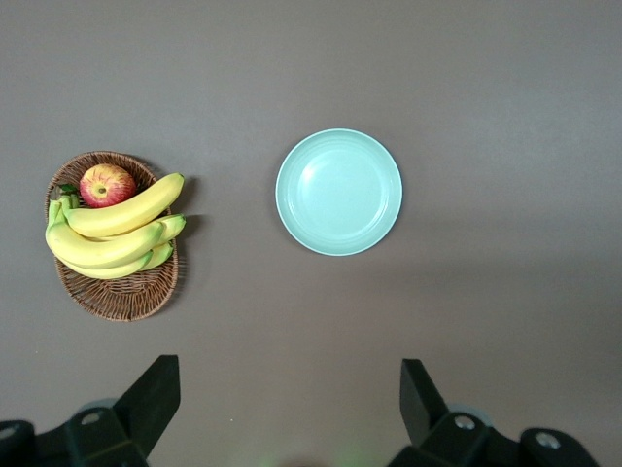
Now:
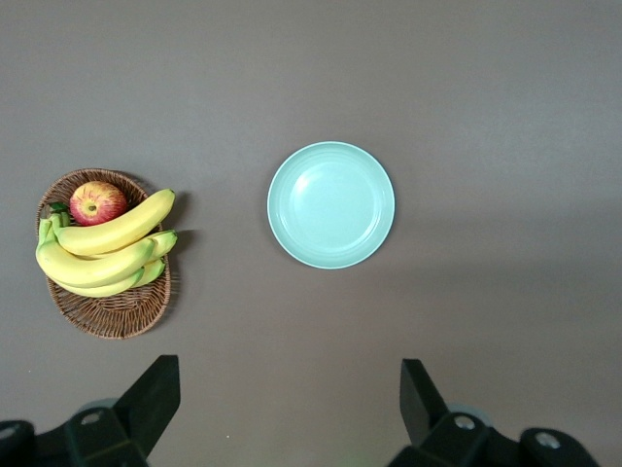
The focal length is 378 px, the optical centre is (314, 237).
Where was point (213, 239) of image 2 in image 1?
[220, 225]
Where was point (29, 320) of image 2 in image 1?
[37, 302]
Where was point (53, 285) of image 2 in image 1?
[62, 267]
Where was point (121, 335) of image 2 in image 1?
[128, 317]
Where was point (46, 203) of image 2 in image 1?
[55, 185]
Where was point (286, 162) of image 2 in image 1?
[295, 149]
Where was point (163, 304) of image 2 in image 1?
[170, 287]
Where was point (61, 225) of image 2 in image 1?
[71, 206]
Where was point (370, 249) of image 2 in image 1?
[377, 237]
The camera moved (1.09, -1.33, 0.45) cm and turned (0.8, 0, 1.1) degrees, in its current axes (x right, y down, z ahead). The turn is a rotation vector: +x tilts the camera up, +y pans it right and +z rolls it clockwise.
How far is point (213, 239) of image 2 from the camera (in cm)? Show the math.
Same point in image 1: (220, 225)
Lens distortion: small
Without the rotation = (220, 225) rotated by (-0.8, 0, -1.1) degrees = (220, 232)
Shift in x = 220 - 213 = 7 px, too small to triangulate
Depth by eye ≈ 62.8 cm
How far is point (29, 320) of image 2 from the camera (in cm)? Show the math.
Same point in image 1: (37, 302)
Lens distortion: small
Without the rotation = (37, 302) rotated by (-0.8, 0, -1.1) degrees = (38, 313)
Shift in x = 38 - 29 = 9 px, too small to triangulate
Depth by eye ≈ 65.8 cm
